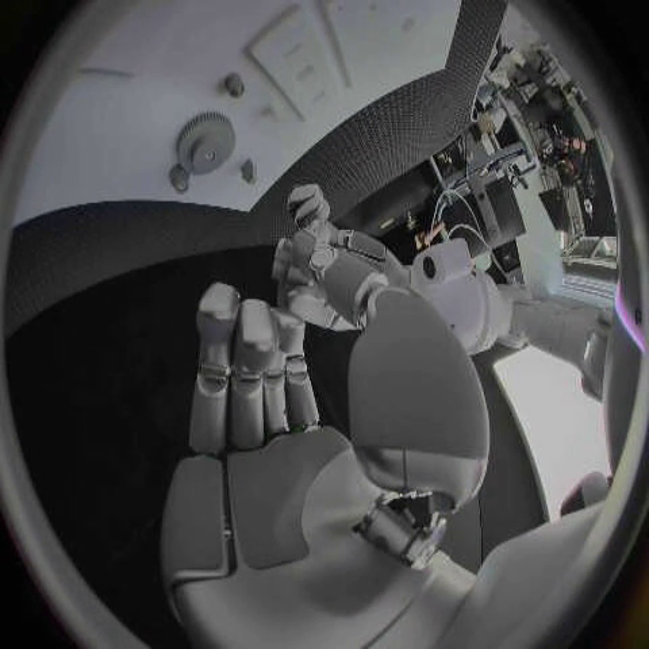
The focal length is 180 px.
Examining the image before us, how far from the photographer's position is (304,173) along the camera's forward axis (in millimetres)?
289

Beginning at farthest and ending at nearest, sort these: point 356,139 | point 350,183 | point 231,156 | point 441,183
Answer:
point 441,183, point 350,183, point 356,139, point 231,156

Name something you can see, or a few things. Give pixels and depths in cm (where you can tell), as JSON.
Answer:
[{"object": "board", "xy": [108, 135]}, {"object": "gear", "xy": [206, 139], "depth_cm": 11.5}]

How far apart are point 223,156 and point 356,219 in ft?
3.926

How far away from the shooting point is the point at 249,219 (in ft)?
1.078

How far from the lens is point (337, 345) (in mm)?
1372

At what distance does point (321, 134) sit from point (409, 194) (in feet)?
3.645

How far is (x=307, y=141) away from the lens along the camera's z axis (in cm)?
21.3

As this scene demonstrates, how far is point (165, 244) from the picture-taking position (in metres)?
0.216

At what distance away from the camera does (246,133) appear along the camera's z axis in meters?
0.149

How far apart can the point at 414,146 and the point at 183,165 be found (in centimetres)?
49.9

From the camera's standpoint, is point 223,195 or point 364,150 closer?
point 223,195

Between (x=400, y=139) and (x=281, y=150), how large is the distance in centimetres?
28.4

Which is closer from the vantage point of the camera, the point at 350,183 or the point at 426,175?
the point at 350,183

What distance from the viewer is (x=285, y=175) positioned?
0.867ft

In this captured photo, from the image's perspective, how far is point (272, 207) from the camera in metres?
0.338

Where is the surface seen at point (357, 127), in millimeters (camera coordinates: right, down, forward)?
(61, -257, 227)

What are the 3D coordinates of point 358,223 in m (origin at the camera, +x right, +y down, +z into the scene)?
(0.277, -0.573, 1.199)
